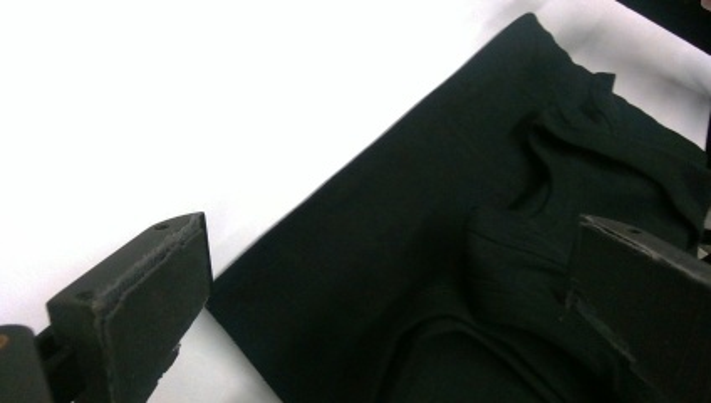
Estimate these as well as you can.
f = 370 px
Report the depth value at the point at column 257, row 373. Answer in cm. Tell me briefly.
14.5cm from the camera.
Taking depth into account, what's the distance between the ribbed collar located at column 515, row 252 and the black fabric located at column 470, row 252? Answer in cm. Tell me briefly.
Roughly 2.2cm in a straight line.
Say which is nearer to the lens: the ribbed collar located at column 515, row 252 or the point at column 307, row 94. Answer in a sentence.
That's the ribbed collar located at column 515, row 252.
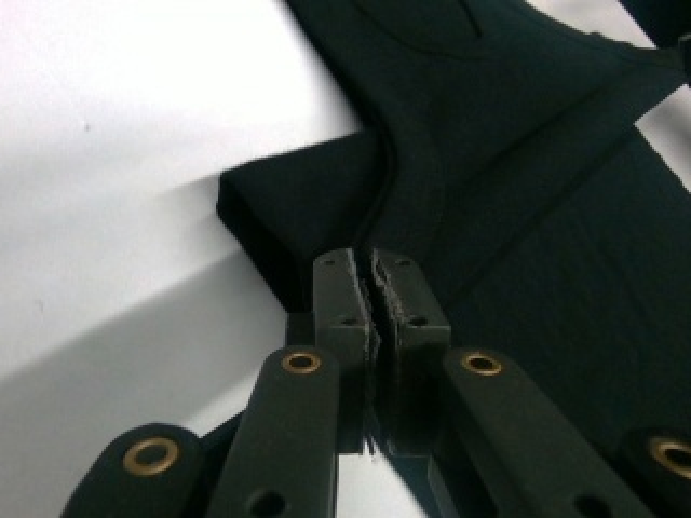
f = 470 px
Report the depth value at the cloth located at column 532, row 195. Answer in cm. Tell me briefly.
24.1cm from the camera.
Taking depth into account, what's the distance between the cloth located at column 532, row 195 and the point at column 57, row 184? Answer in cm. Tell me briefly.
Roughly 21.0cm in a straight line.
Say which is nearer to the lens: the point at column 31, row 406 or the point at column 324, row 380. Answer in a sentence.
That's the point at column 324, row 380.
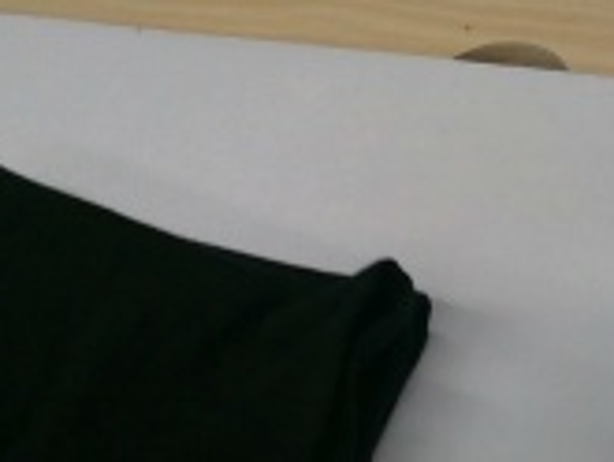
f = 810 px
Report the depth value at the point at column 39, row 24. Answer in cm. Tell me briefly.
37.6cm from the camera.
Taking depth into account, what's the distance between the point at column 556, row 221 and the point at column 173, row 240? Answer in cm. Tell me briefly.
Roughly 11.1cm in a straight line.
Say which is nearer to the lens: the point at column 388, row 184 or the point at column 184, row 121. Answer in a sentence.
That's the point at column 388, row 184.
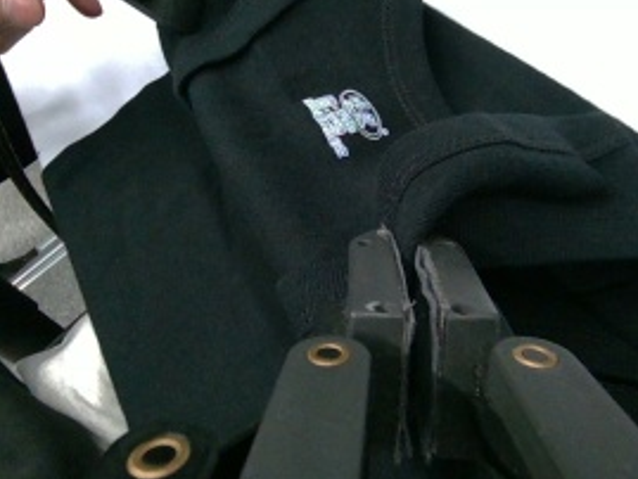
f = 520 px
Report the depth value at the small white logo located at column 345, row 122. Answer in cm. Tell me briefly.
18.0cm from the camera.
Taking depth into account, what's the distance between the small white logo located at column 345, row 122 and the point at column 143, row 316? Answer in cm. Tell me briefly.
Roughly 12.2cm in a straight line.
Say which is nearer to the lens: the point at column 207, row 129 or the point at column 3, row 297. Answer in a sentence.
That's the point at column 207, row 129.
